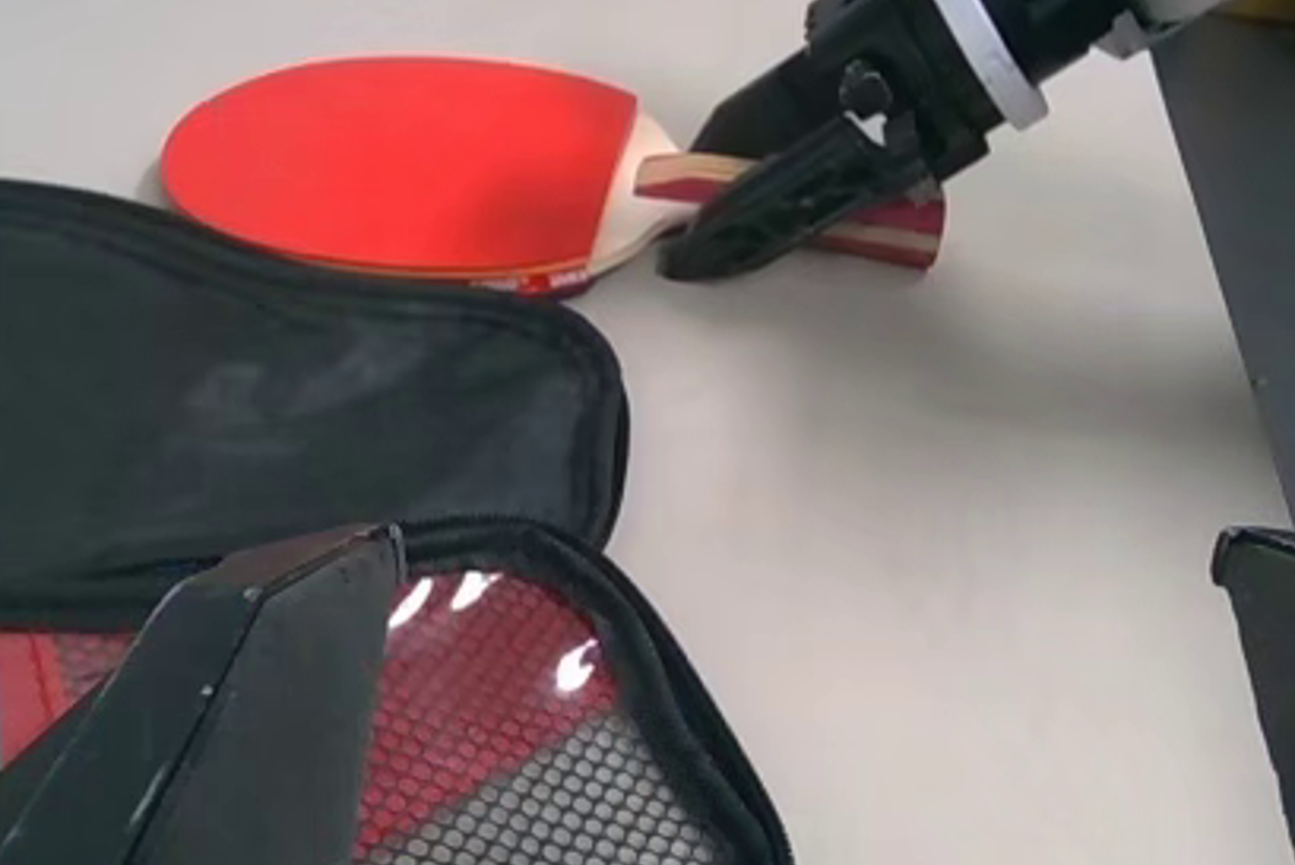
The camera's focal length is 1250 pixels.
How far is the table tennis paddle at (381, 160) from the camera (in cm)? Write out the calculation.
Real size ≈ 18.4 cm
Opposite edges: (172, 135), (706, 199)
Size in the image = √((706 − 172)² + (199 − 135)²) = 538 px
Depth = focal length × real size / size in the image = 1250 × 18.4 / 538 = 42.8 cm
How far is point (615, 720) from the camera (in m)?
0.248
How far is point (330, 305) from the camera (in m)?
0.348
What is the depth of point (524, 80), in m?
0.476
